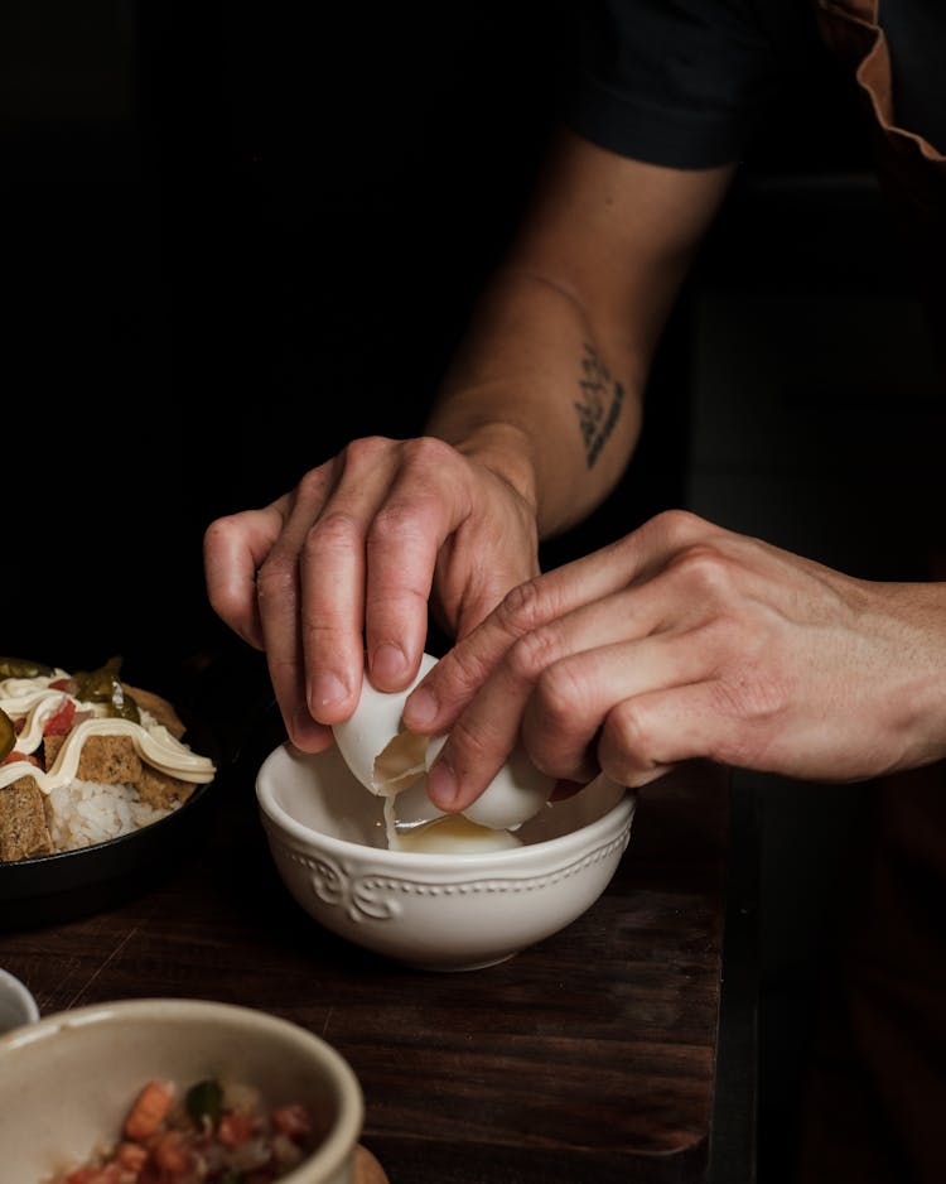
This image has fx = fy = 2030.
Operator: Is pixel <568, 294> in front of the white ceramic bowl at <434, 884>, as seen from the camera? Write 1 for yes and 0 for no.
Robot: 0
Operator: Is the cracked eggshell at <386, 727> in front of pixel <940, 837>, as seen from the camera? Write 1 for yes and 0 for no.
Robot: 1
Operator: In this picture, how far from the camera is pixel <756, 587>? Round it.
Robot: 63cm.
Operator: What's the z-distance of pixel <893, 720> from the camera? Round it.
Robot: 65cm.
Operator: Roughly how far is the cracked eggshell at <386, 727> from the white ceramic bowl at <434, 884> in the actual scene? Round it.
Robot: 7cm.
